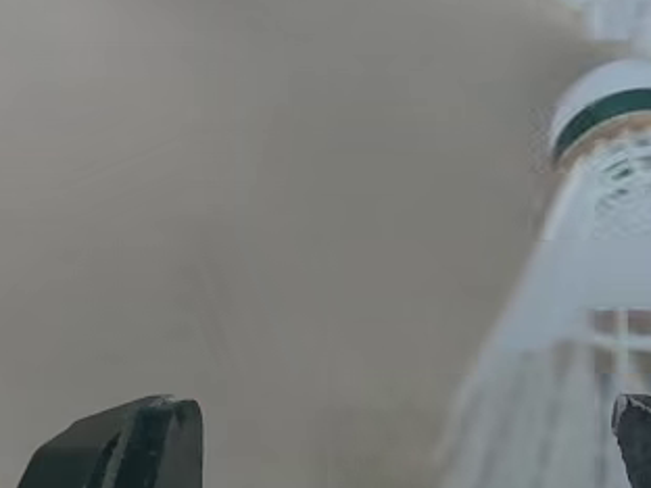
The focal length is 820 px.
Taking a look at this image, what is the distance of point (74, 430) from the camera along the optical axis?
0.078m

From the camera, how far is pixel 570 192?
0.527 feet

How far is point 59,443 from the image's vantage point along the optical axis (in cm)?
7.4

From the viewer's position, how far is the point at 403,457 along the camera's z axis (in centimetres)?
14.0

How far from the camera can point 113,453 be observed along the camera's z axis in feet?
0.240

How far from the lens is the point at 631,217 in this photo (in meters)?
0.154

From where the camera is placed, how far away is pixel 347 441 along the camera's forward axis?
0.468ft
